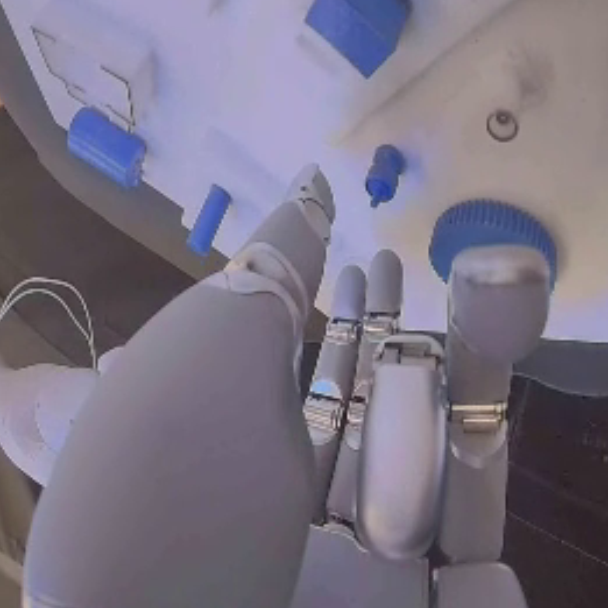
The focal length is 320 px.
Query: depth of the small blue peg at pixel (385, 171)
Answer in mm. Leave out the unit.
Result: 121
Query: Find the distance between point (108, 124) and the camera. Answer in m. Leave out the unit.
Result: 0.212
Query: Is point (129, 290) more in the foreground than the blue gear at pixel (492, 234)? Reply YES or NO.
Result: NO
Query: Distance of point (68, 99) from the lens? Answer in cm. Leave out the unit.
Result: 20.8
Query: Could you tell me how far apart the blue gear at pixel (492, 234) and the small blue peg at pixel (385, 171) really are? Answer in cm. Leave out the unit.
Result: 4.6
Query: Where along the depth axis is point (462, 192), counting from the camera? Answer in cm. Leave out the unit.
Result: 12.2
